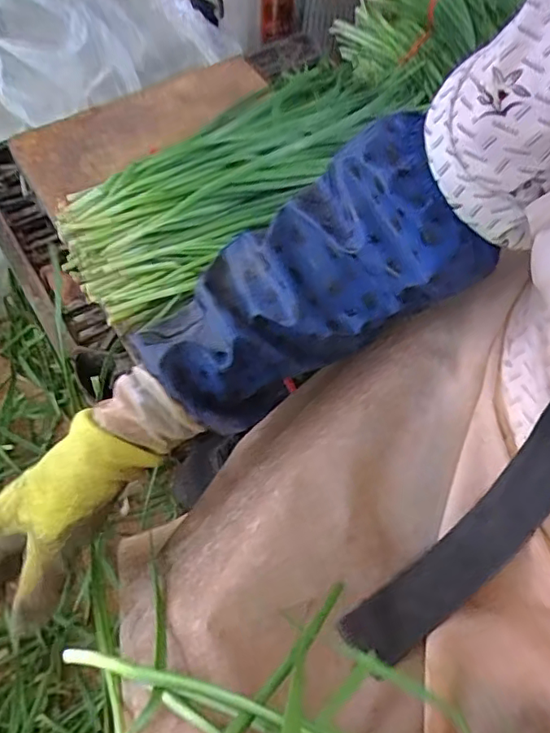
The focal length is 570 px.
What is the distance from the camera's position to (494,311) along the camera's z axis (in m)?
0.348

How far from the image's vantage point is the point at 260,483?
1.165ft

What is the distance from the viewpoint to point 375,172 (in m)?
0.300

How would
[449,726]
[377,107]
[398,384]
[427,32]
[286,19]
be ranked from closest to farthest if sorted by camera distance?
[449,726] → [398,384] → [377,107] → [427,32] → [286,19]

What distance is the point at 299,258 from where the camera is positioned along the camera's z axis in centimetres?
33.8

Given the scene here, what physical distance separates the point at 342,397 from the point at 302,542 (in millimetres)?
96

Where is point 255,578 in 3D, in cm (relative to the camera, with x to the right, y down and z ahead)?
(-1.0, 11.5, 30.9)

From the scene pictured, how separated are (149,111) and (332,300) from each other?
41.3cm

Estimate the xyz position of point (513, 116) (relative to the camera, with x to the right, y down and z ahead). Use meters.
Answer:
(0.107, -0.112, 0.256)

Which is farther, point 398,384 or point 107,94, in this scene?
point 107,94

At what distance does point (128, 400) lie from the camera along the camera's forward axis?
1.139 feet

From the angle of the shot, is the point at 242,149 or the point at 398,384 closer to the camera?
the point at 398,384

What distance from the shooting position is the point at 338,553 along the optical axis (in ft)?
1.028

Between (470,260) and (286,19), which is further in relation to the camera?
(286,19)

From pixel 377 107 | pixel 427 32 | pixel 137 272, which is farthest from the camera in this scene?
pixel 427 32

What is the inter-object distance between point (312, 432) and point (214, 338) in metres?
0.085

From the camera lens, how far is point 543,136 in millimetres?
254

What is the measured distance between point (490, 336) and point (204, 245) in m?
0.259

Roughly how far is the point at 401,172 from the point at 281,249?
0.268 feet

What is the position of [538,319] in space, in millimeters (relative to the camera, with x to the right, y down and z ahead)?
(146, -26, 317)

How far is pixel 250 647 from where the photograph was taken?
293mm

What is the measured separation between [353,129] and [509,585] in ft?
1.383

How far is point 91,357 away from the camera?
1.684 ft
